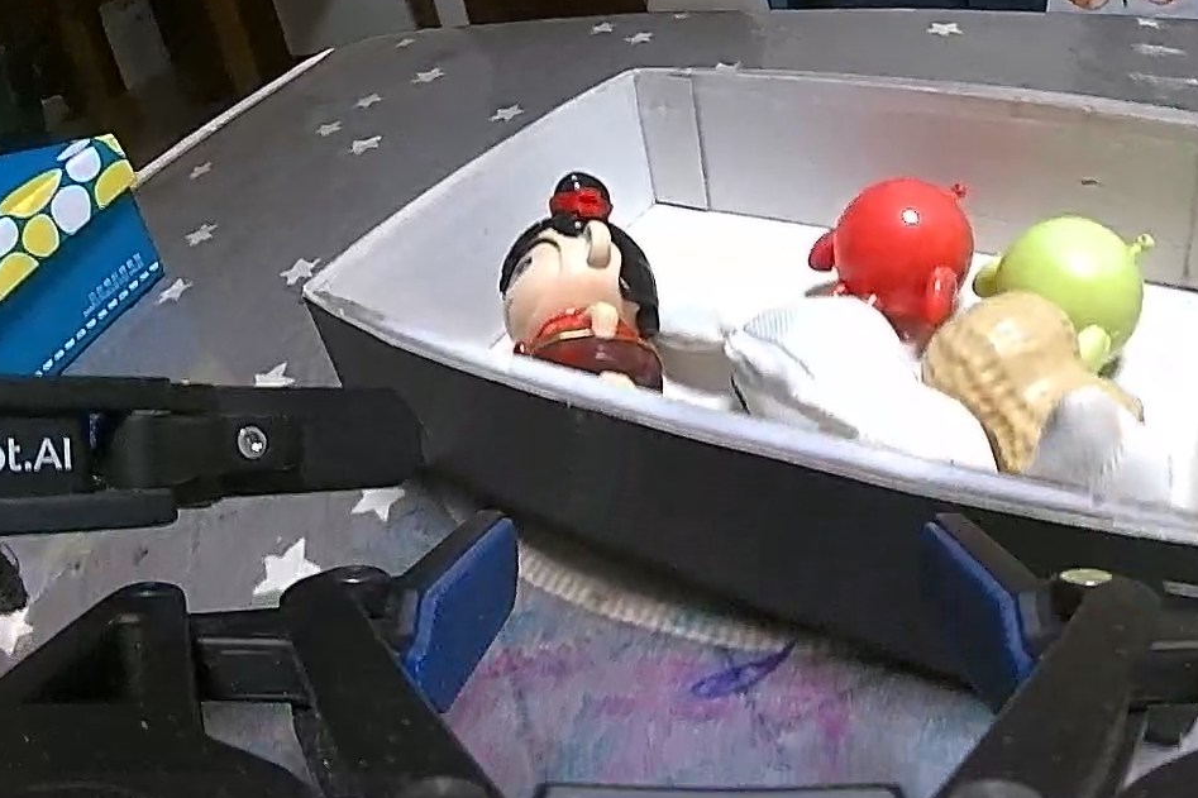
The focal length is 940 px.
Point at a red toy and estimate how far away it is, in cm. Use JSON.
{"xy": [896, 245], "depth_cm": 31.1}
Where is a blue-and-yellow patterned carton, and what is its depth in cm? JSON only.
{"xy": [38, 252], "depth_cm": 39.5}
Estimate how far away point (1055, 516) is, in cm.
16.7
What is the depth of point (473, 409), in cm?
25.4
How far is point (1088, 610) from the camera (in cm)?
8.7
